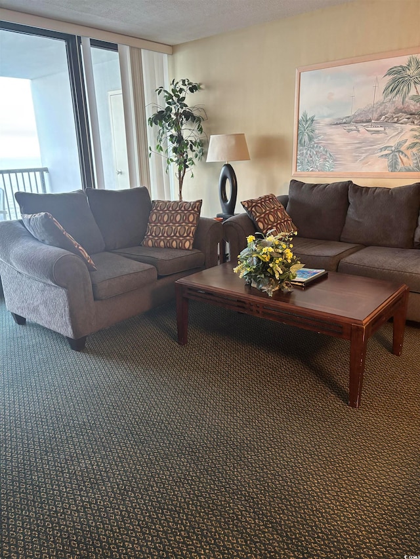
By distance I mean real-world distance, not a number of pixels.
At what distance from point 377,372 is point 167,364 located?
1.24 metres

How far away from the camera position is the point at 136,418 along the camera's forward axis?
2062mm

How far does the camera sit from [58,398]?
88.4 inches

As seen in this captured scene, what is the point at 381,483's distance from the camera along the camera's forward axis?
1.61 m

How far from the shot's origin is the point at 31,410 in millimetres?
2150

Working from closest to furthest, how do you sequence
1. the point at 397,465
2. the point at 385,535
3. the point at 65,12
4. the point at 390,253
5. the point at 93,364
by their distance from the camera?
the point at 385,535, the point at 397,465, the point at 93,364, the point at 390,253, the point at 65,12

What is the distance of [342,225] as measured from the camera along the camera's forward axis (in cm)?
374

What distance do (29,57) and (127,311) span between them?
4.01 m

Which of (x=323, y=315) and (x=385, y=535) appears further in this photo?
(x=323, y=315)

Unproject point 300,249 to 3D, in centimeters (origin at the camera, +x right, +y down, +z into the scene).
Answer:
(75, -25, 344)

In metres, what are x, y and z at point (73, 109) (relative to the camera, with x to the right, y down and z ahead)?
(-1.47, -1.84, 4.48)

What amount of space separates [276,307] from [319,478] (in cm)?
90

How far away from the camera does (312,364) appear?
8.24 feet

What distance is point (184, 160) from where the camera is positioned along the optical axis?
4.93m

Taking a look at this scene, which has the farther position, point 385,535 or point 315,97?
point 315,97

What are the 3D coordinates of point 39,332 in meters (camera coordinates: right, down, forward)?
(-1.28, 0.40, 3.12)

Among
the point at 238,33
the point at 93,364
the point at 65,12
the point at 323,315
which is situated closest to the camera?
the point at 323,315

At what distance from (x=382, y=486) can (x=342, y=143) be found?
322 cm

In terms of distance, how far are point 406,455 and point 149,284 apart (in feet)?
6.79

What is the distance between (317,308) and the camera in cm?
216

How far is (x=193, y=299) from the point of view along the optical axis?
2.69 m

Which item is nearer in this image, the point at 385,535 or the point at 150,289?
the point at 385,535

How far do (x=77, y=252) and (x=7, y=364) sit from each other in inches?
33.2
